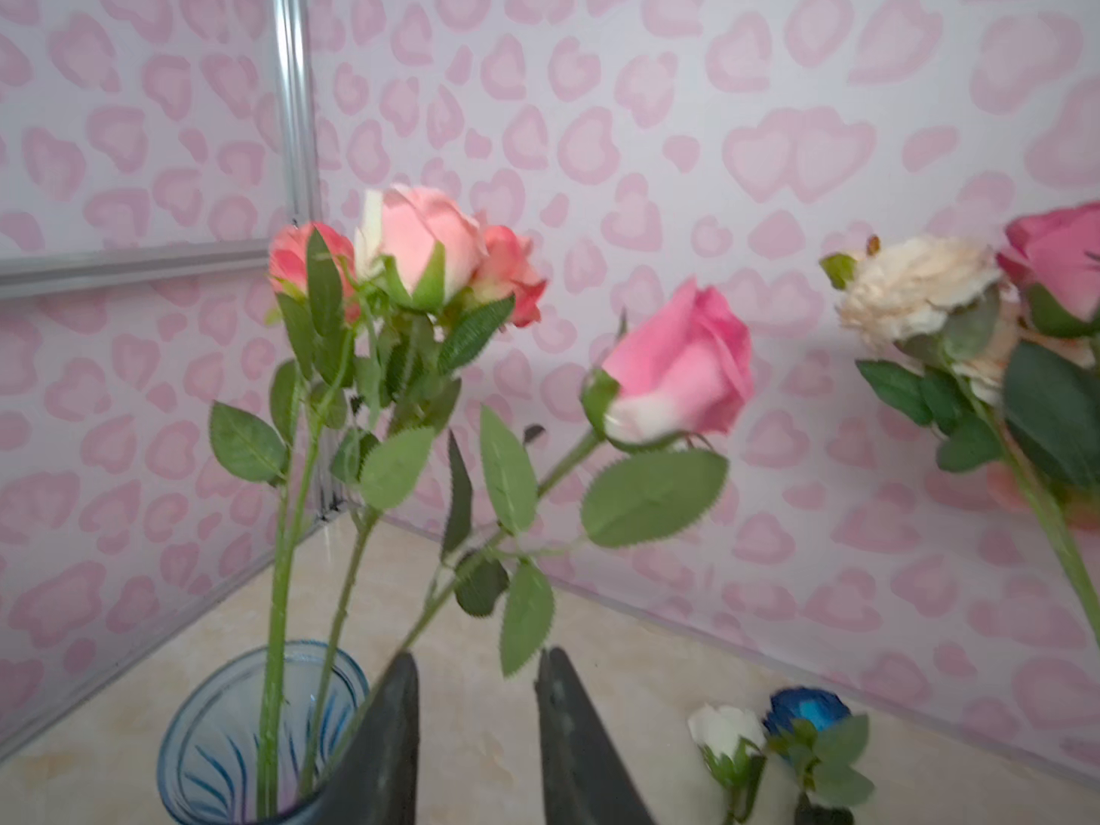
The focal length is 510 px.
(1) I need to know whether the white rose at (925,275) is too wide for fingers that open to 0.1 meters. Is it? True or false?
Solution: false
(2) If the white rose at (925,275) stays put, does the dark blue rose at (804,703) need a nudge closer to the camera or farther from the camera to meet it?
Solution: closer
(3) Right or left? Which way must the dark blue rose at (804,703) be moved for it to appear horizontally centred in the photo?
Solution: left
